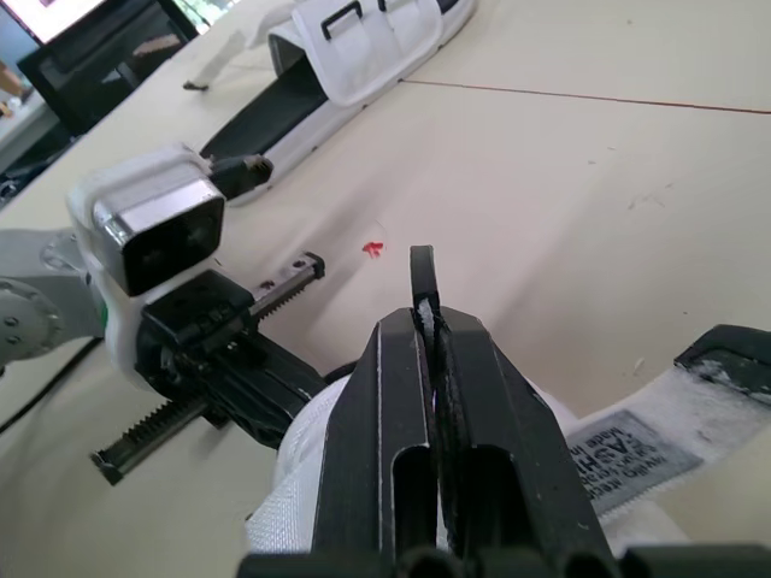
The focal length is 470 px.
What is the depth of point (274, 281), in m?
0.228
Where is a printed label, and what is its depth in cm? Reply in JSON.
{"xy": [622, 458], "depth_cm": 9.2}
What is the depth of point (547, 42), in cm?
30.7
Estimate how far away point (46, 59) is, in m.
1.139
